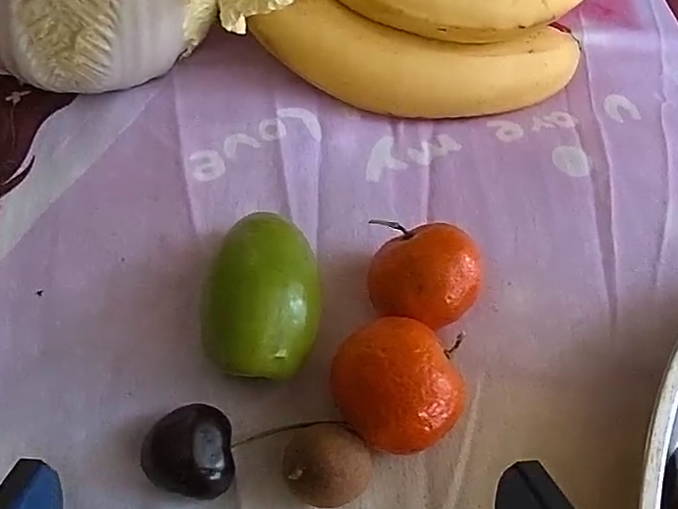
1. What does the dark cherry near <187, 451> measure across?
A: 1.0 inches B: 1.6 inches C: 0.4 inches D: 0.6 inches
A
2. Along the viewing direction, how far away is the dark cherry near <187, 451>?
A: 3.0 inches B: 1.4 inches C: 13.9 inches D: 6.4 inches
D
3. Does a 0.9 inches opening suffice to grasp the green fruit near <264, 282> across its width?
A: No B: Yes
A
4. Depth estimate for the green fruit near <264, 282>, please.
A: 4.1 inches B: 6.7 inches C: 2.5 inches
B
